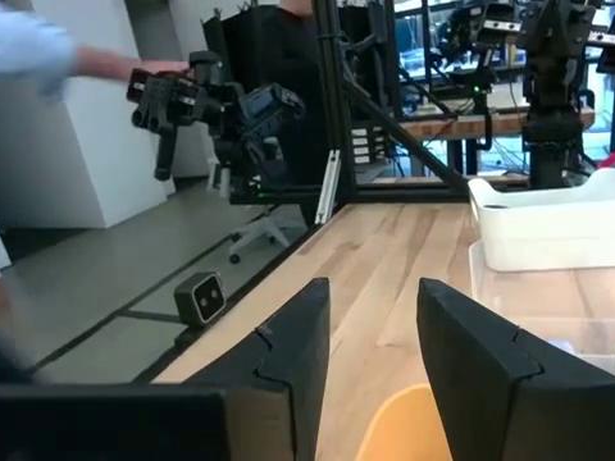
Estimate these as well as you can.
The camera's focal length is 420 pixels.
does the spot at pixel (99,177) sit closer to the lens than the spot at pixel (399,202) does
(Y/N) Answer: N
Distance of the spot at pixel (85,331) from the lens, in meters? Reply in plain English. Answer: The camera is 2.23 m from the spot at pixel (85,331).
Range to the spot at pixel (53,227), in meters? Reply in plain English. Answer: Maybe 4.00 m.
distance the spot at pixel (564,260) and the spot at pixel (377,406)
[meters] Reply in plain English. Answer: Approximately 0.29 m.
